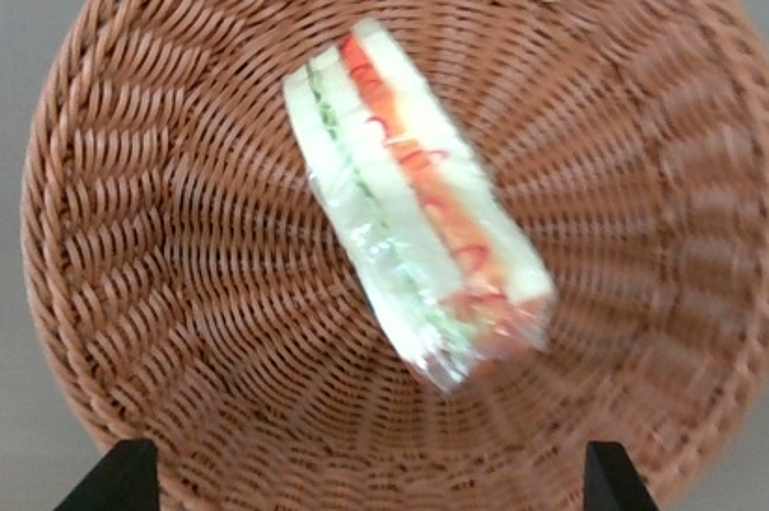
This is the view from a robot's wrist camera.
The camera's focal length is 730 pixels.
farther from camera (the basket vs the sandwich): The basket
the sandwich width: 5.0 cm
